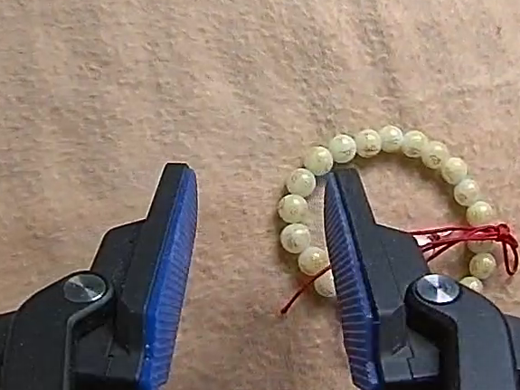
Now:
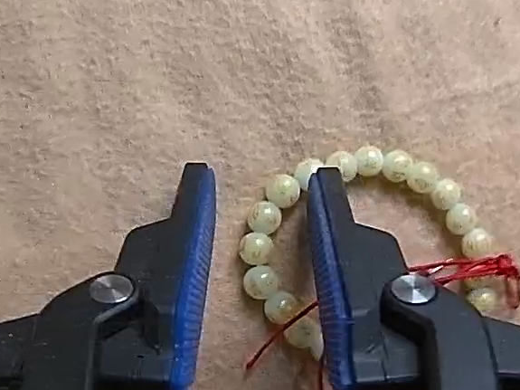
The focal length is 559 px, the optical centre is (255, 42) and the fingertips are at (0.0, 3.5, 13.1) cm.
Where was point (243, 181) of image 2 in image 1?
[282, 151]
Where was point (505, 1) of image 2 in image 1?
[506, 13]
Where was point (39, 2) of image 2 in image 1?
out of view
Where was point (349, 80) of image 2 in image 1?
[374, 70]
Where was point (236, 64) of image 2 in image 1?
[279, 53]
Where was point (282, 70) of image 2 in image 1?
[318, 59]
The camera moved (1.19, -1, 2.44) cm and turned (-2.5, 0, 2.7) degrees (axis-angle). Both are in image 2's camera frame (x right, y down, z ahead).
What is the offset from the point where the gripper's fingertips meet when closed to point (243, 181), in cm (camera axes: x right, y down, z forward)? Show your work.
In image 1: (282, 151)
Lens distortion: small
Without the rotation = (282, 151) rotated by (2.5, 0, -2.7) degrees = (286, 125)
Shift in y = 125 - 181 = -56 px
Pixels from centre = 125 - 42 = 83 px
Depth = (focal length · move down - pixels from centre · move ahead) / shift = (559 · (-1) - 83 · 2.44) / (-56) = (-559 - 202.52) / (-56) = -761.52 / (-56) = 13.6 cm
Right of the camera = (x - centre x) · depth / focal length = (243 - 255) · 13.6 / 559 = -0.3 cm
Down from the camera = (y - centre y) · depth / focal length = (181 - 42) · 13.6 / 559 = 3.4 cm
Offset = (right, down, depth) - fingertips = (-0.3, 3.4, 13.6) - (0.0, 3.5, 13.1) = (-0.3, -0.1, 0.5) cm
Between the fingers? maybe
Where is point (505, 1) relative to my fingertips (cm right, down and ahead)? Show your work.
In image 1: (506, 13)
Lens distortion: noticeable, but triangulation still works here
Without the rotation = (506, 13) rotated by (2.5, 0, -2.7) degrees = (505, -23)
Shift in y = -23 - 1 = -24 px
Pixels from centre = -23 - 42 = -65 px
Depth = (focal length · move down - pixels from centre · move ahead) / shift = (559 · (-1) - (-65) · 2.44) / (-24) = (-559 - (-158.6)) / (-24) = -400.4 / (-24) = 16.7 cm
Right of the camera ≈ 8.0 cm
Down from the camera ≈ -1.3 cm
Offset = (right, down, depth) - fingertips = (8.0, -1.3, 16.7) - (0.0, 3.5, 13.1) = (8.0, -4.8, 3.6) cm
Between the fingers? no
